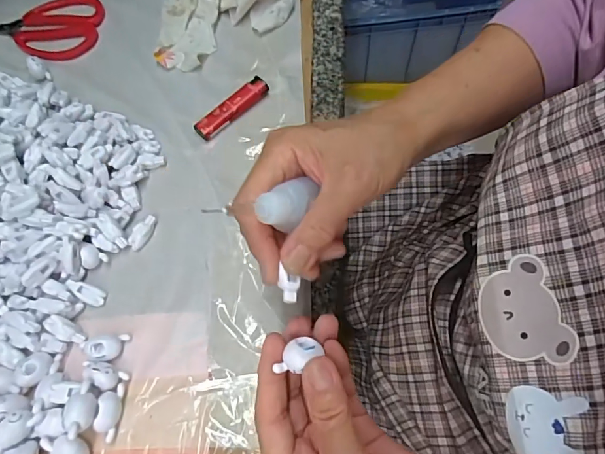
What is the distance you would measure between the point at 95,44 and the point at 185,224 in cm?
24.1

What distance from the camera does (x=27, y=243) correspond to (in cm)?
30.4

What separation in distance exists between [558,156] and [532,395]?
4.57 inches

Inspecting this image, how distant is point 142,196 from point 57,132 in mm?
80

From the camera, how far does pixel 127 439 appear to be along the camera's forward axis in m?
0.272

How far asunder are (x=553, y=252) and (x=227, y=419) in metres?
0.216

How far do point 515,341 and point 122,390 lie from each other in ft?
0.794

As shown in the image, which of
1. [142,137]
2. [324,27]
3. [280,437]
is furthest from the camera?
[324,27]

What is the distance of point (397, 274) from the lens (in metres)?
0.422

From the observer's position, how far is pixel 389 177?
22.8cm

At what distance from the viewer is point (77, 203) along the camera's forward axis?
33.3cm

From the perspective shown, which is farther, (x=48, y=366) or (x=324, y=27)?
(x=324, y=27)

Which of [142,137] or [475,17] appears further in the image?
[475,17]

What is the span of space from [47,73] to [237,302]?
308mm

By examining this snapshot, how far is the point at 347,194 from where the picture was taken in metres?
0.222

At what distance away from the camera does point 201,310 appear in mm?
307

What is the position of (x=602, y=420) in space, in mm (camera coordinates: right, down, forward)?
(120, 77, 166)

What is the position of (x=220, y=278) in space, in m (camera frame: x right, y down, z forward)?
(-0.062, 0.039, 0.317)

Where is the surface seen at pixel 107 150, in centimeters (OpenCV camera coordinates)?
(-16.0, -6.3, 34.5)

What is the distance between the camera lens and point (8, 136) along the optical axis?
1.054 ft

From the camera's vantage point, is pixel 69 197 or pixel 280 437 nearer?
pixel 280 437

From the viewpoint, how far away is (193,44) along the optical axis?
42.2cm

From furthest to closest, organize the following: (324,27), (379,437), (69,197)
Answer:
(324,27) → (69,197) → (379,437)
